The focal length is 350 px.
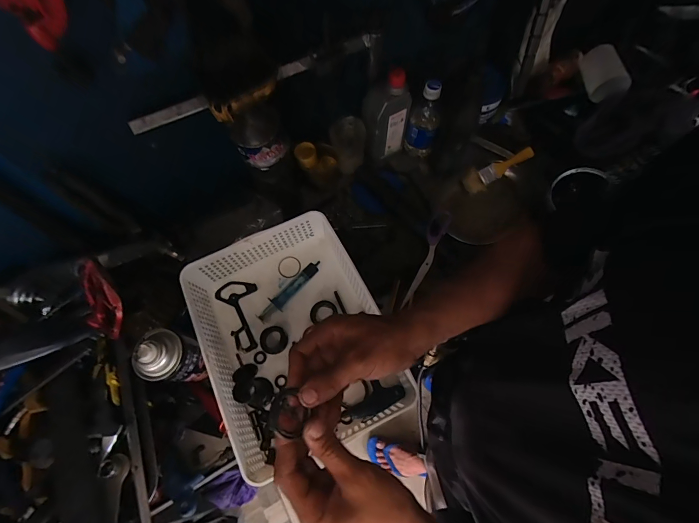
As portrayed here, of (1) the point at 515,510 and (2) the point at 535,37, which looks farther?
(2) the point at 535,37

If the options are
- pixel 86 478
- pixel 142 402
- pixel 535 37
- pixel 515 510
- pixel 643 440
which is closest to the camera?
pixel 643 440

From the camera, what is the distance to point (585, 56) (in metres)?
0.700

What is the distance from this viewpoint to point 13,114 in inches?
16.02

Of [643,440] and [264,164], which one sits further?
[264,164]

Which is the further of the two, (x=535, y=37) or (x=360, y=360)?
(x=535, y=37)

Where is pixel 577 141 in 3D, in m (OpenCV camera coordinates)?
(0.441, -0.232, 0.667)

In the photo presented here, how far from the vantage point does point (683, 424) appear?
0.572ft

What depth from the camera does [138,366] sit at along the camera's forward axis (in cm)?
41.6

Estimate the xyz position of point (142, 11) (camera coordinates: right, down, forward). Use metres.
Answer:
(-0.222, -0.269, 0.371)

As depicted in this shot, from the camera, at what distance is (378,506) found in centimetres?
27.3

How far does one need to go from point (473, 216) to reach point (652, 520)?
0.539m

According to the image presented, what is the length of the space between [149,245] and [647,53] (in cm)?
106.0

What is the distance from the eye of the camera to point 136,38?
38.2 cm

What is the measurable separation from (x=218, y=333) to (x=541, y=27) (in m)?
0.780

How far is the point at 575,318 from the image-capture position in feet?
0.827

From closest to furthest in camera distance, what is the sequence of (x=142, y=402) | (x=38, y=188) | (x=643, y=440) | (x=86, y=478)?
1. (x=643, y=440)
2. (x=86, y=478)
3. (x=38, y=188)
4. (x=142, y=402)

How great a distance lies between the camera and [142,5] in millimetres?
368

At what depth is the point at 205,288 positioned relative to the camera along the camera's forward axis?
0.585 m

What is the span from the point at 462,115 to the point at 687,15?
559 mm

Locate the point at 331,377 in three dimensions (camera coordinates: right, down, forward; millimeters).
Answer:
(-16, 103, 307)

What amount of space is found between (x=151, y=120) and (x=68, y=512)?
0.481m

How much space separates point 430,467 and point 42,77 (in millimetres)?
757
